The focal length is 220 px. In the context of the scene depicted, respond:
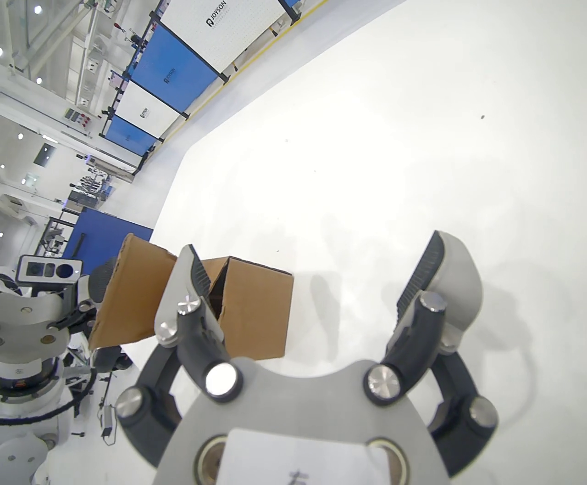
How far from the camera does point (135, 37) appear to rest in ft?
11.790

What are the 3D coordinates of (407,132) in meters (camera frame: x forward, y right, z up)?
(0.220, 0.105, 0.103)

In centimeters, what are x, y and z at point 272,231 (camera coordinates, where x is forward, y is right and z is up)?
(29.3, -3.7, 0.5)

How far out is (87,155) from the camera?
14.126 feet

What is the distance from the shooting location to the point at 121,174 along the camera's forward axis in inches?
184.67

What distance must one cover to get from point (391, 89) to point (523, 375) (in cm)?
28.2

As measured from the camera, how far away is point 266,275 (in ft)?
0.689

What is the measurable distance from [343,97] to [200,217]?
34.3 centimetres

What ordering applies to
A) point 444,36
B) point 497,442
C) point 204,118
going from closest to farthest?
point 497,442 → point 444,36 → point 204,118

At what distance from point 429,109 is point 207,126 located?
3.563 meters

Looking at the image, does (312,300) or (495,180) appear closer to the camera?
(495,180)

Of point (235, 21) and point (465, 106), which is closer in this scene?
point (465, 106)

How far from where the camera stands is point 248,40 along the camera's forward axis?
2961 mm

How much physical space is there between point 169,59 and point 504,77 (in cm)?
454.5

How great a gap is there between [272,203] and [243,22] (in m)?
3.704

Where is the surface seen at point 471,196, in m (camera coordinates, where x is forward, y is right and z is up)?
(0.164, 0.126, 0.029)

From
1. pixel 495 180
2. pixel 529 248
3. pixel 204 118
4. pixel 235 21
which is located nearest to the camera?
pixel 529 248

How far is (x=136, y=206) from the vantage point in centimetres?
401.7

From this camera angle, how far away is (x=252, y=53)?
125.29 inches

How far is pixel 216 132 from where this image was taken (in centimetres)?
59.6

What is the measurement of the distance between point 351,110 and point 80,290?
1.193ft

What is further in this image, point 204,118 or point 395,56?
point 204,118

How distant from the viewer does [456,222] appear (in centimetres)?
16.4
